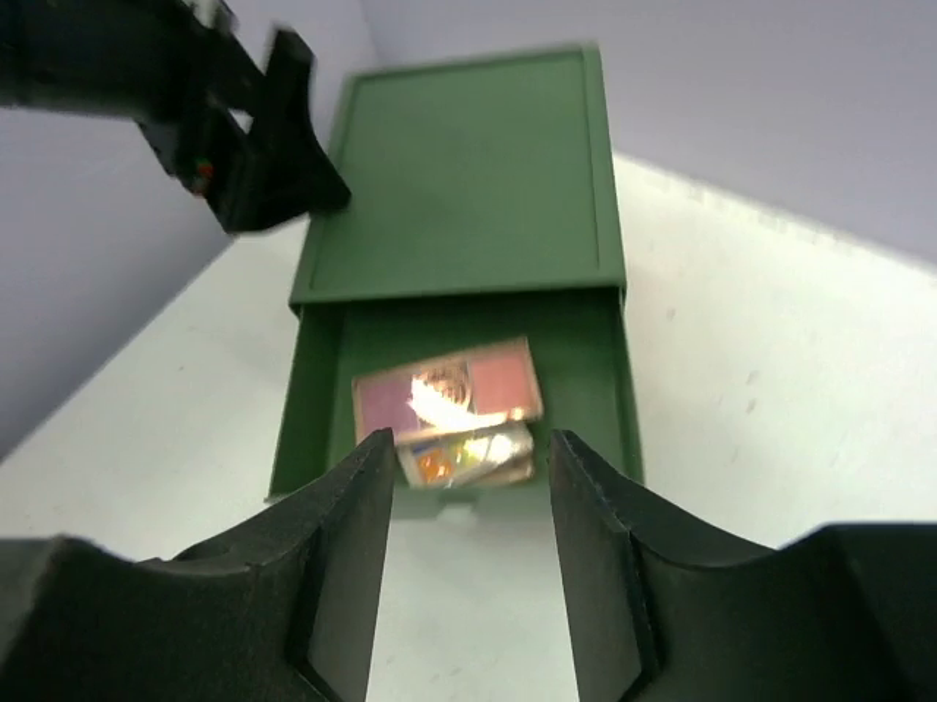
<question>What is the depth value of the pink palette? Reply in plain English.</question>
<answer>It's 31.4 centimeters away.</answer>
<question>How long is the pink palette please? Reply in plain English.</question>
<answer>About 10.0 centimeters, I think.</answer>
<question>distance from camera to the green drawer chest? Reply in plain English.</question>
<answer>The depth is 31.8 centimeters.</answer>
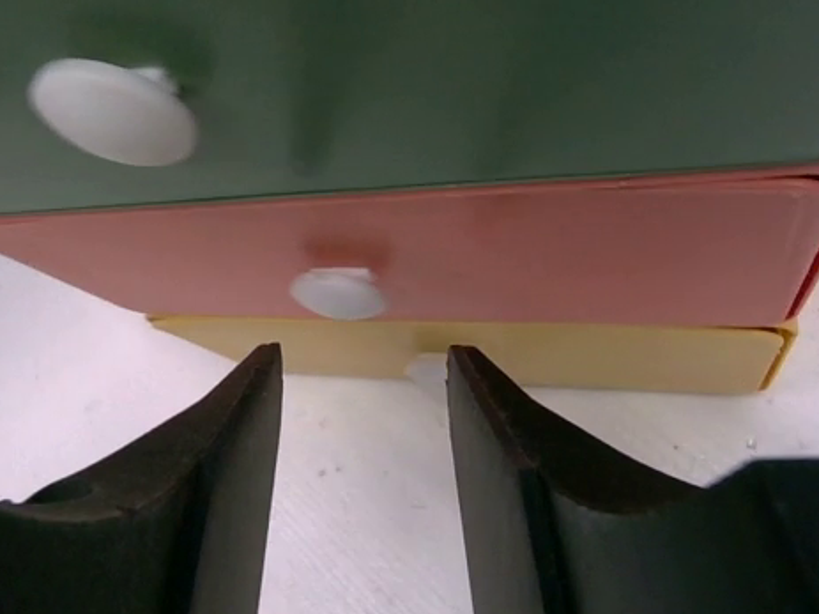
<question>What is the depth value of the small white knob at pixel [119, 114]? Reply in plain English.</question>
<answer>It's 9.8 centimeters away.</answer>
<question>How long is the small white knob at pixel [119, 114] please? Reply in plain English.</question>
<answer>About 2.4 centimeters, I think.</answer>
